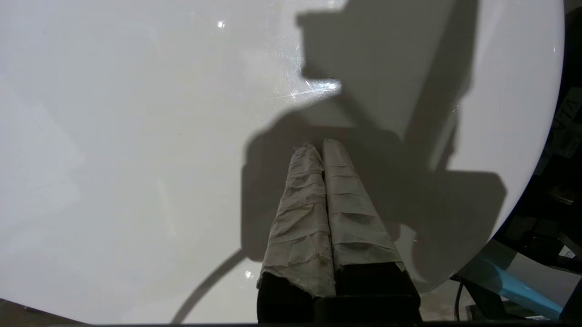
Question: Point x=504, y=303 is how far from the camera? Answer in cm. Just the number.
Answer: 46.3

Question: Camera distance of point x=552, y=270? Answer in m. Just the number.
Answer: 0.398

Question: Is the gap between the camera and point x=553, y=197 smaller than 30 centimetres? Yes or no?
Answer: no

